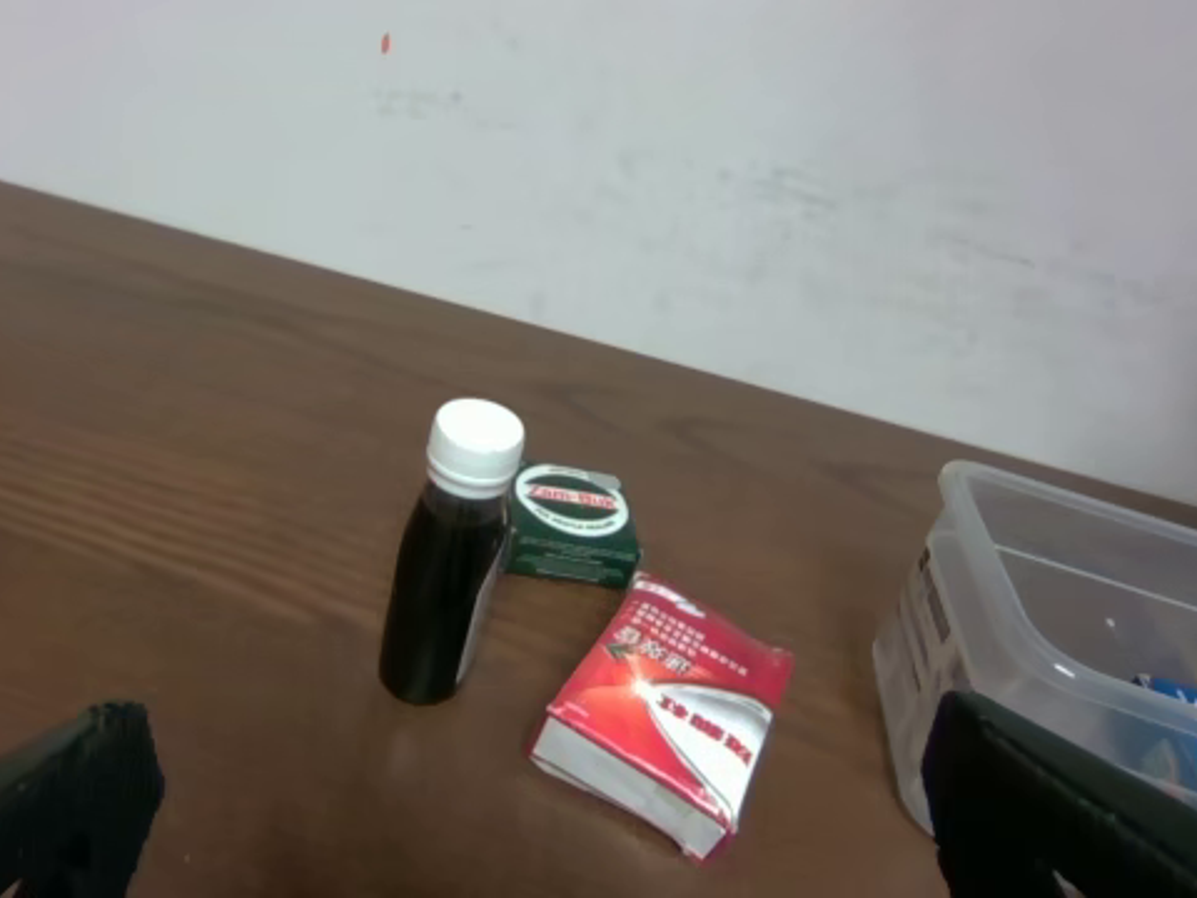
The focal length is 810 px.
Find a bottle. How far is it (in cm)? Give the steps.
Position in the image: (452, 560)
Endpoints: (402, 540), (503, 565)
Apparent span = sqrt((503 - 402)**2 + (565 - 540)**2) = 104 px
Real span ~ 3.6 cm
Distance = focal length * real span / apparent span = 810 * 3.6 / 104 = 28.0 cm
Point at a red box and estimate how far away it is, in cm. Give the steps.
Position in the image: (657, 722)
Endpoints: (582, 663), (755, 763)
Apparent span = sqrt((755 - 582)**2 + (763 - 663)**2) = 200 px
Real span ~ 6.6 cm
Distance = focal length * real span / apparent span = 810 * 6.6 / 200 = 26.7 cm
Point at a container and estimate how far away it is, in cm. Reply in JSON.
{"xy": [1073, 597], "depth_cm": 32.5}
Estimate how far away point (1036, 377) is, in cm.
58.5
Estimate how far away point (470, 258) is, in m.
0.608
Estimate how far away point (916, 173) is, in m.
0.530
